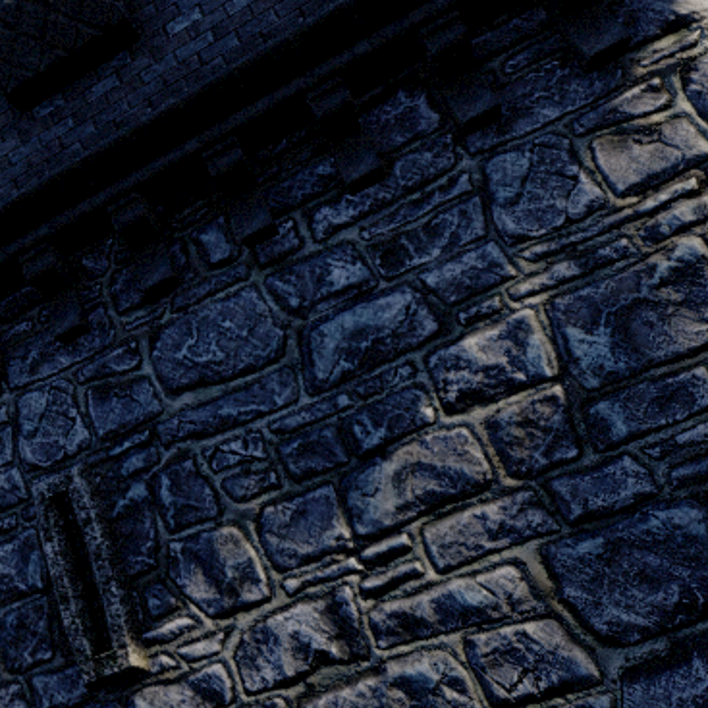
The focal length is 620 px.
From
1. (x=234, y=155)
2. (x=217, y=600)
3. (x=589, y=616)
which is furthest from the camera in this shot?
(x=234, y=155)

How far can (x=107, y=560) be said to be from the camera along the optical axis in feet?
16.2

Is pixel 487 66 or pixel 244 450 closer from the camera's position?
pixel 244 450

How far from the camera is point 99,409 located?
5.40m

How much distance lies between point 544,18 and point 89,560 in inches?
234

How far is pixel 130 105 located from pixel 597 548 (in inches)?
207

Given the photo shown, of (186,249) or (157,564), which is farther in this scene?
(186,249)

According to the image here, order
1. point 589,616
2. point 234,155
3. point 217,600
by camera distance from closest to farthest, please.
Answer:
point 589,616 < point 217,600 < point 234,155

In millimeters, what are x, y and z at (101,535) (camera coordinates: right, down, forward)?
(-2218, 1596, 5014)

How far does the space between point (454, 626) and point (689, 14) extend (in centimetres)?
496

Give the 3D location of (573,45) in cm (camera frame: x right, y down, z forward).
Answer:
(165, -238, 542)

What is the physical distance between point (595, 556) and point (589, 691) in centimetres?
91

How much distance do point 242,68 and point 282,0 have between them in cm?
68

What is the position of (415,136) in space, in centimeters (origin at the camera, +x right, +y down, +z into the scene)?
(46, -181, 555)

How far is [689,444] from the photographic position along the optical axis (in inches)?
185

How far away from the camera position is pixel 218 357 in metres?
5.35

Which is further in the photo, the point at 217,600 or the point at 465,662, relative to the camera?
the point at 217,600

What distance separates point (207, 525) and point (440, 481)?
76.8 inches

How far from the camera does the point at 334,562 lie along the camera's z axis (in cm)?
481

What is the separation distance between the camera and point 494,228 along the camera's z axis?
5264mm

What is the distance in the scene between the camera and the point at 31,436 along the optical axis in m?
5.44

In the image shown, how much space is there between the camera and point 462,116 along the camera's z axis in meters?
5.32

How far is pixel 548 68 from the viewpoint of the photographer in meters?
5.51
